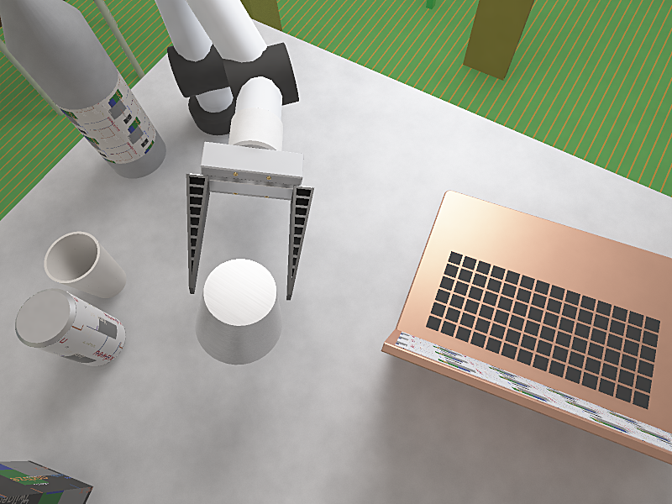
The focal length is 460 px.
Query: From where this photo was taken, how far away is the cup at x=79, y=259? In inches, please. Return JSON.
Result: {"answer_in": 23.8}
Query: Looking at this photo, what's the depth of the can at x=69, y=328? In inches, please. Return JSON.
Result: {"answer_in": 19.2}
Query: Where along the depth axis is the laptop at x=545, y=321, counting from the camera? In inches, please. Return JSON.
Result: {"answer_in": 22.4}
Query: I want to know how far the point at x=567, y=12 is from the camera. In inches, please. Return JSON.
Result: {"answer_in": 81.5}
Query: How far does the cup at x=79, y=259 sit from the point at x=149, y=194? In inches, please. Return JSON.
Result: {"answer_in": 5.6}
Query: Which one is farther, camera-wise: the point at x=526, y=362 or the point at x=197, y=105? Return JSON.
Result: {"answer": "point at x=197, y=105"}
